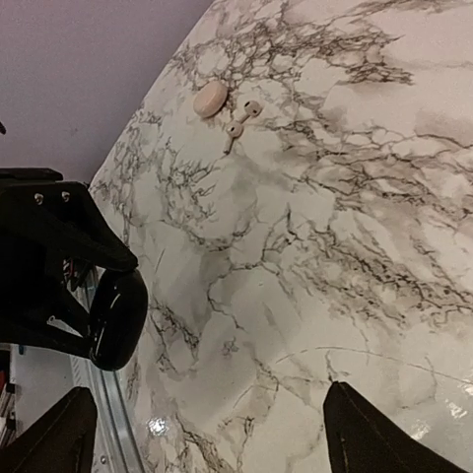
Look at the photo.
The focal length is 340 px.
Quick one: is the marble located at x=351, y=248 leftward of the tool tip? No.
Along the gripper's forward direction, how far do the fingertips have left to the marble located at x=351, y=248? 11.2 cm.
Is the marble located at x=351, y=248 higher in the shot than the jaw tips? Yes.
